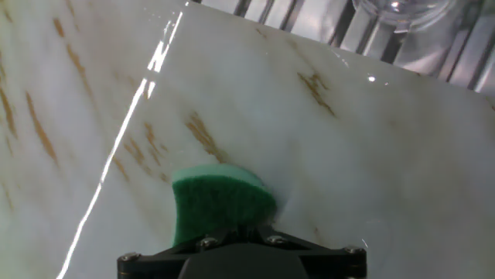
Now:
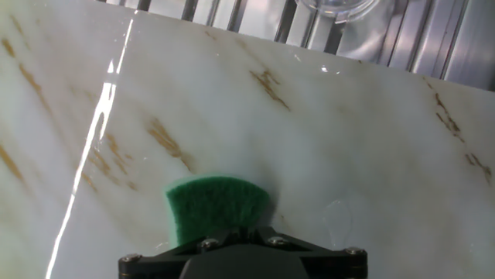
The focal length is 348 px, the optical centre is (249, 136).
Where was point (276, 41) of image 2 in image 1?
[329, 44]
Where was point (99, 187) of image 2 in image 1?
[130, 175]
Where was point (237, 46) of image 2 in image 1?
[287, 47]
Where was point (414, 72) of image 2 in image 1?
[478, 92]
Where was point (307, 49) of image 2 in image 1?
[362, 55]
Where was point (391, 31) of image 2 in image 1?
[456, 45]
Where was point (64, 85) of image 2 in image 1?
[108, 69]
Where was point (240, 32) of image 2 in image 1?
[293, 33]
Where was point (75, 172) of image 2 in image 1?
[107, 157]
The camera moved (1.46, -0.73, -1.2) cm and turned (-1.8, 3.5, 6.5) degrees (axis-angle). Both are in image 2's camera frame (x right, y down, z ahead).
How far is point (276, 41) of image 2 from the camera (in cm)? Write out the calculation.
Match in image 1: (329, 44)
Lens distortion: small
Without the rotation = (329, 44) rotated by (1.8, -3.5, -6.5) degrees = (296, 26)
Disparity in x = 296 - 276 = 20 px
Pixels from centre = 296 - 249 = 47 px
Depth = (focal length * move right - pixels from centre * move ahead) / disparity = (348 * 1.46 - 47 * (-1.2)) / 20 = (508.08 - (-56.4)) / 20 = 564.48 / 20 = 28.2 cm
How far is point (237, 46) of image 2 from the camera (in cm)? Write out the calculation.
Match in image 1: (287, 47)
Lens distortion: small
Without the rotation = (287, 47) rotated by (1.8, -3.5, -6.5) degrees = (255, 33)
Disparity in x = 255 - 237 = 18 px
Pixels from centre = 255 - 249 = 6 px
Depth = (focal length * move right - pixels from centre * move ahead) / disparity = (348 * 1.46 - 6 * (-1.2)) / 18 = (508.08 - (-7.2)) / 18 = 515.28 / 18 = 28.6 cm
